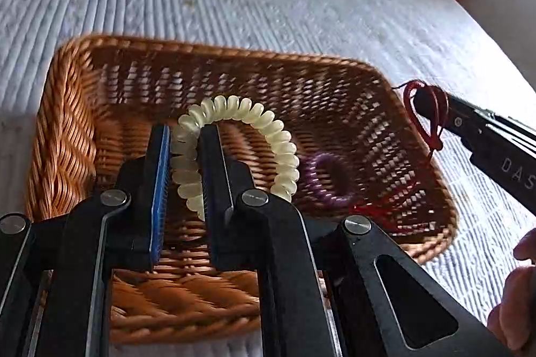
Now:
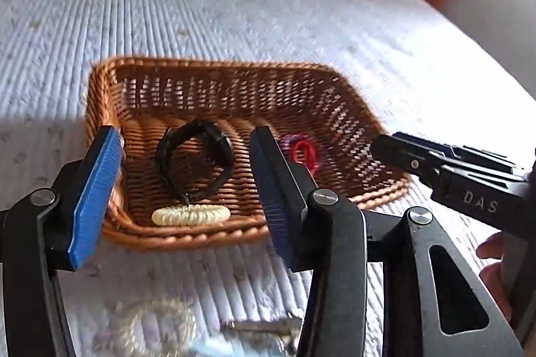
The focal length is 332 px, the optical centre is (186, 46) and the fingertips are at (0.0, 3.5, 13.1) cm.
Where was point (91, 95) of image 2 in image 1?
[48, 90]
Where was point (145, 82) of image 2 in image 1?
[132, 70]
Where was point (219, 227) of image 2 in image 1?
[216, 314]
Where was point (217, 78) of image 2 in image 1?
[230, 71]
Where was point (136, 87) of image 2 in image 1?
[119, 76]
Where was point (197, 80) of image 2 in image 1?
[202, 71]
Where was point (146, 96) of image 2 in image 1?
[133, 89]
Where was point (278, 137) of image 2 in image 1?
[302, 153]
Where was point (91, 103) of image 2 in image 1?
[45, 101]
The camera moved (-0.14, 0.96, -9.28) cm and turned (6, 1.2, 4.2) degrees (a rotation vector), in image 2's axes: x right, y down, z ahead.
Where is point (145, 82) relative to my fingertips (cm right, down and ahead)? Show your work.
Same point in image 1: (132, 70)
Lens distortion: small
With the camera's turn undone = (132, 70) rotated by (-6, -1.2, -4.2) degrees = (127, 110)
Parallax in y = 110 - 82 = 28 px
Pixels from centre = 110 - 46 = 64 px
Depth = (focal length * move down - pixels from centre * move ahead) / parallax = (332 * 0.96 - 64 * (-9.28)) / 28 = (318.72 - (-593.92)) / 28 = 912.64 / 28 = 32.6 cm
Right of the camera = (x - centre x) * depth / focal length = (145 - 186) * 32.6 / 332 = -4.0 cm
Down from the camera = (y - centre y) * depth / focal length = (82 - 46) * 32.6 / 332 = 3.5 cm
Offset = (right, down, depth) - fingertips = (-4.0, 3.5, 32.6) - (0.0, 3.5, 13.1) = (-4.0, 0.0, 19.5) cm
Between the fingers? no
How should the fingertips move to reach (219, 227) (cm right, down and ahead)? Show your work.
Same point in image 1: (216, 314)
Lens distortion: too large to triangulate
Depth: about 18.9 cm
Right of the camera: about 2.1 cm
Down from the camera: about 11.6 cm
Offset = (right, down, depth) - fingertips = (2.1, 11.6, 18.9) - (0.0, 3.5, 13.1) = (2.1, 8.1, 5.8) cm
Between the fingers? no
